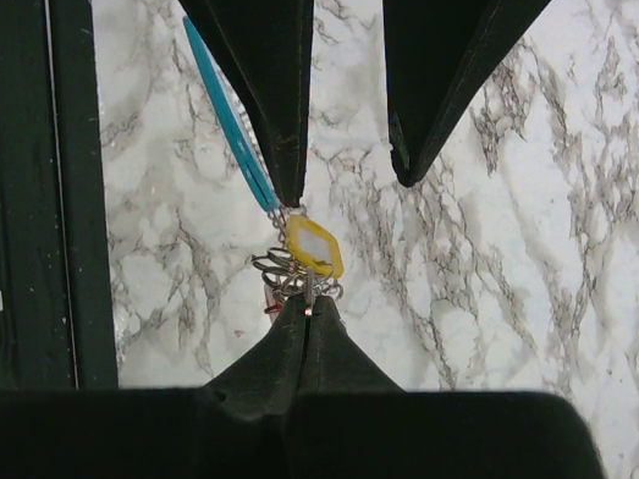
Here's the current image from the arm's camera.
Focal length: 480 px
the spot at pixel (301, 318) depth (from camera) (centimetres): 12
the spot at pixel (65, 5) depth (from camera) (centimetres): 42
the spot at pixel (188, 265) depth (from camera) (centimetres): 44
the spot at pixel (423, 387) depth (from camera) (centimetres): 49
